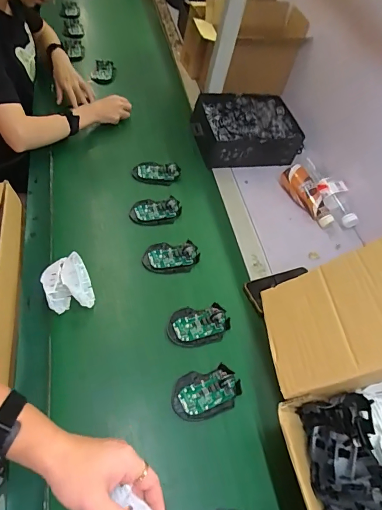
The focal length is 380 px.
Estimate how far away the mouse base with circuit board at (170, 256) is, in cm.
77.3
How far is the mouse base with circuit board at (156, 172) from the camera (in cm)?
91.3
